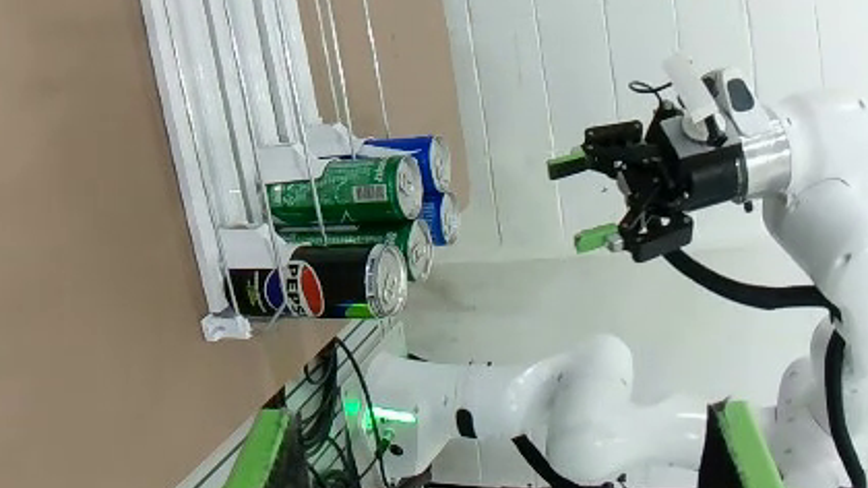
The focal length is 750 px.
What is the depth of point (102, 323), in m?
0.469
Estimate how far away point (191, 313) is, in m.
0.557
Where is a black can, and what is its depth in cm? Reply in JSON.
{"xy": [333, 282], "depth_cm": 53.1}
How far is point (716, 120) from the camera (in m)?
0.615
